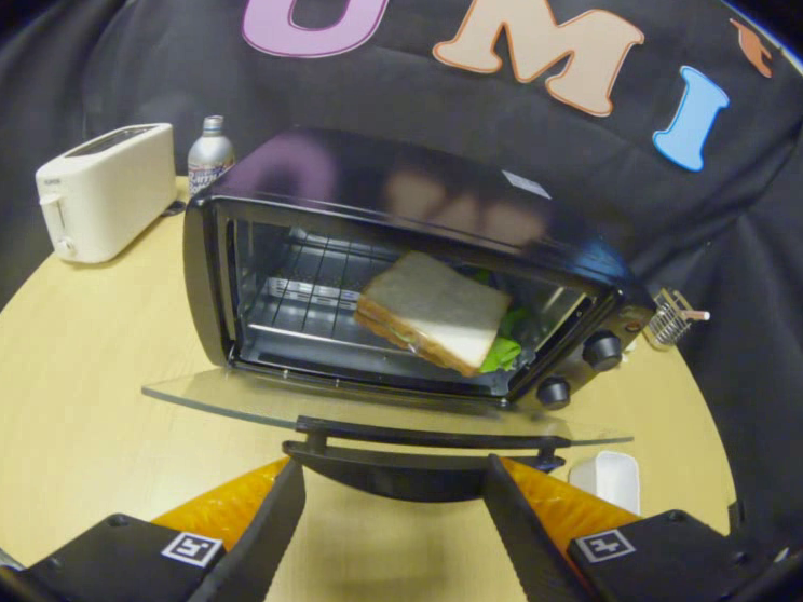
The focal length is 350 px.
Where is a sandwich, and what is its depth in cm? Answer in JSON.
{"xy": [429, 309], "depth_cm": 27.2}
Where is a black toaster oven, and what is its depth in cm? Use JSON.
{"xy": [337, 201], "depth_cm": 18.5}
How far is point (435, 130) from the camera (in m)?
0.532
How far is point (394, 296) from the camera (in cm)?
27.2
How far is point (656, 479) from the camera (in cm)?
31.6
